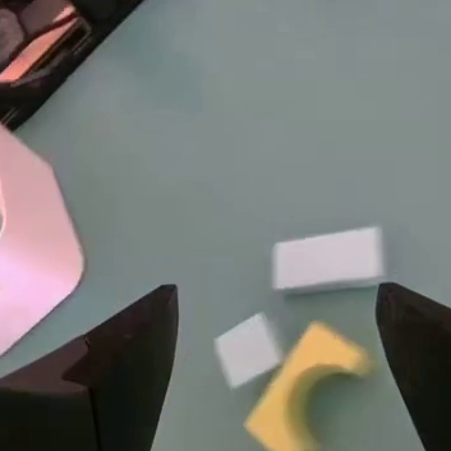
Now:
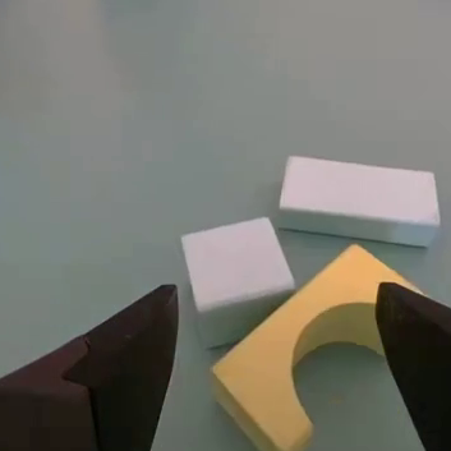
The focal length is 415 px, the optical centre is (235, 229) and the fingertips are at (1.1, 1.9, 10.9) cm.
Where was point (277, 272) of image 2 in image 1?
[271, 354]
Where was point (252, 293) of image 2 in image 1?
[259, 373]
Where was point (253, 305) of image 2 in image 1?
[261, 378]
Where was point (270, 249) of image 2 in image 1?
[265, 338]
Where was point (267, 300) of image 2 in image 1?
[268, 373]
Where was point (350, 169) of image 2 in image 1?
[319, 242]
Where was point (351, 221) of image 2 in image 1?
[325, 285]
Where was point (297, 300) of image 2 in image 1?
[284, 369]
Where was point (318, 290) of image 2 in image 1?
[294, 360]
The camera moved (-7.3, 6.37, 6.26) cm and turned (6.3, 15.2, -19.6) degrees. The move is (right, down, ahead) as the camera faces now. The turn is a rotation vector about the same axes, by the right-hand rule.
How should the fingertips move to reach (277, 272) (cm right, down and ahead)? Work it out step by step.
Same point in image 1: (271, 354)
Lens distortion: small
Corrected for the turn = (271, 354) rotated by (-6.3, -15.2, 19.6) degrees = (106, 395)
Shift in x = 106 - 277 = -171 px
Pixels from centre = 106 - 235 = -129 px
Depth = (focal length · move right - pixels from centre · move ahead) / shift = (415 · (-7.3) - (-129) · 6.26) / (-171) = (-3029.5 - (-807.54)) / (-171) = -2221.96 / (-171) = 13.0 cm
Right of the camera = (x - centre x) · depth / focal length = (277 - 235) · 13.0 / 415 = 1.3 cm
Down from the camera = (y - centre y) · depth / focal length = (272 - 229) · 13.0 / 415 = 1.3 cm
From the fingertips = (right, down, depth) - fingertips = (1.3, 1.3, 13.0) - (1.1, 1.9, 10.9) = (0.2, -0.6, 2.1) cm
Would closing now pinch that exact spot? no
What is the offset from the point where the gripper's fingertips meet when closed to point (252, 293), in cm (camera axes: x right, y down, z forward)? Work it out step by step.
Same point in image 1: (259, 373)
Lens distortion: small
Corrected for the turn = (259, 373) rotated by (-6.3, -15.2, 19.6) degrees = (85, 412)
Shift in x = 85 - 252 = -167 px
Pixels from centre = 85 - 235 = -150 px
Depth = (focal length · move right - pixels from centre · move ahead) / shift = (415 · (-7.3) - (-150) · 6.26) / (-167) = (-3029.5 - (-939)) / (-167) = -2090.5 / (-167) = 12.5 cm
Right of the camera = (x - centre x) · depth / focal length = (252 - 235) · 12.5 / 415 = 0.5 cm
Down from the camera = (y - centre y) · depth / focal length = (293 - 229) · 12.5 / 415 = 1.9 cm
From the fingertips = (right, down, depth) - fingertips = (0.5, 1.9, 12.5) - (1.1, 1.9, 10.9) = (-0.6, 0.0, 1.6) cm
Would closing now pinch that exact spot? maybe
